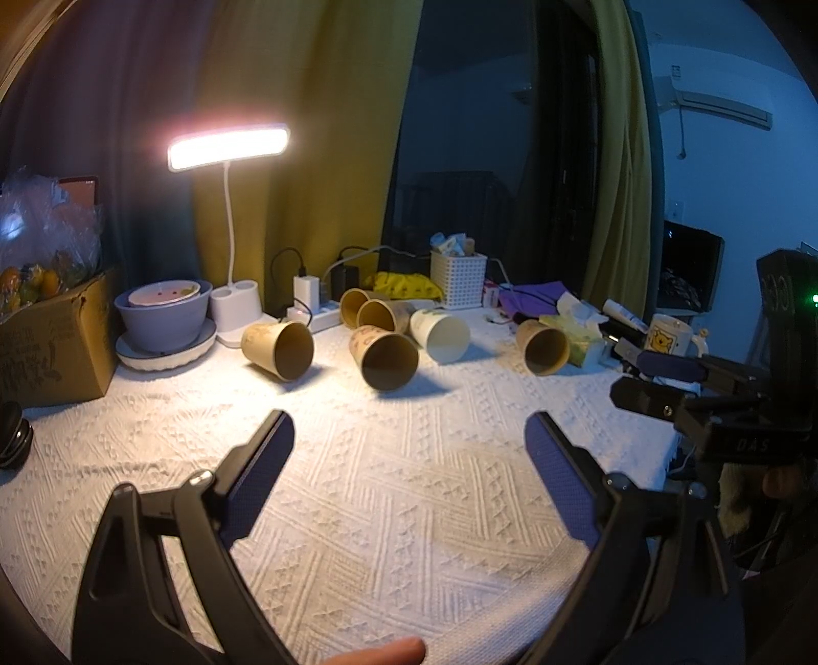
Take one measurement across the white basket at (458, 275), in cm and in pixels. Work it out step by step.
Actual span ≈ 11.1 cm
Opposite edges: (456, 309), (459, 256)
Span in pixels = √((459 − 456)² + (309 − 256)²) = 53 px
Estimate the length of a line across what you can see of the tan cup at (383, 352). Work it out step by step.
Actual span ≈ 6.8 cm
Opposite edges: (372, 387), (390, 331)
Span in pixels = √((390 − 372)² + (387 − 331)²) = 59 px
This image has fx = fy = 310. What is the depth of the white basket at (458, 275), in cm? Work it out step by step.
Distance from the camera = focal length × actual span / span in pixels = 310 × 11.1 / 53 = 64.9 cm
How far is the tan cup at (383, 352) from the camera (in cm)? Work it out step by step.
Distance from the camera = focal length × actual span / span in pixels = 310 × 6.8 / 59 = 35.7 cm
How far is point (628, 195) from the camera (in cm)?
89.4
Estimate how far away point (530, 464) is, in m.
0.260
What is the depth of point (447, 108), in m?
0.788
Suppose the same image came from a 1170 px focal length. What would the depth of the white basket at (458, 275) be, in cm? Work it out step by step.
Distance from the camera = focal length × actual span / span in pixels = 1170 × 11.1 / 53 = 245.0 cm
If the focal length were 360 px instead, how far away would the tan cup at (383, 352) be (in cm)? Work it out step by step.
Distance from the camera = focal length × actual span / span in pixels = 360 × 6.8 / 59 = 41.5 cm
